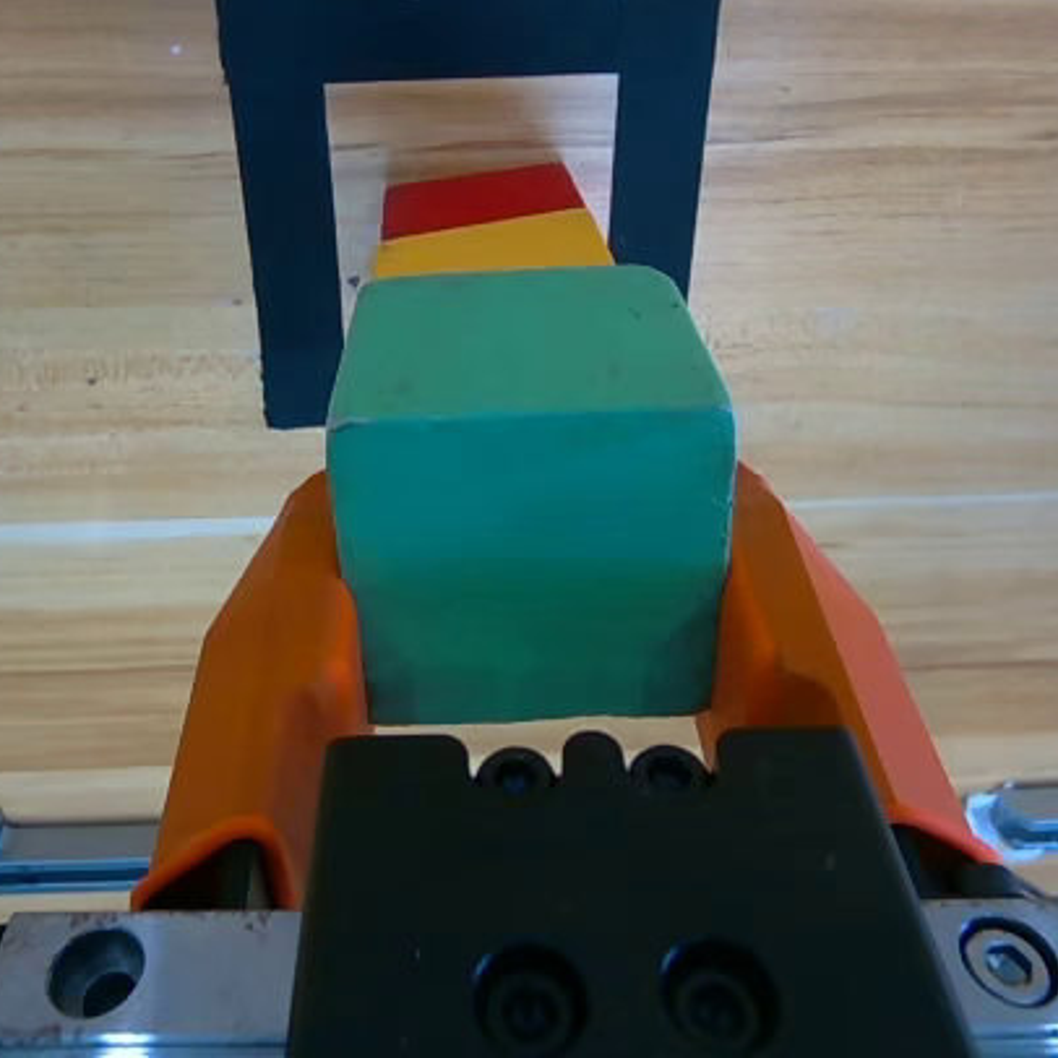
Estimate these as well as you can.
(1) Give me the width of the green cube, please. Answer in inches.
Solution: about 1.6 inches
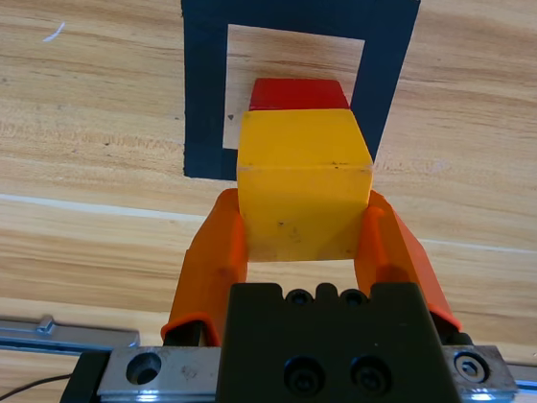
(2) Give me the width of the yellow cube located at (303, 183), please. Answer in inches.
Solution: about 1.7 inches
